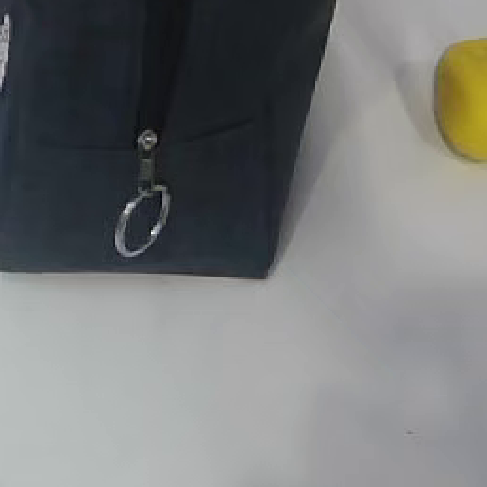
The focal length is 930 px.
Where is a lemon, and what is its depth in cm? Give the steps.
Position in the image: (484, 83)
Edges: (486, 38), (486, 161)
Span in the image = 161 - 38 = 123 px
True span ~ 6.7 cm
Distance from the camera = focal length * true span / span in the image = 930 * 6.7 / 123 = 50.7 cm
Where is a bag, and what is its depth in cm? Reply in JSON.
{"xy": [159, 27], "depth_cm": 31.0}
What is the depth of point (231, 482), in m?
0.375
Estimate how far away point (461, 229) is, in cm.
45.8
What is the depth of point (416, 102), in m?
0.507
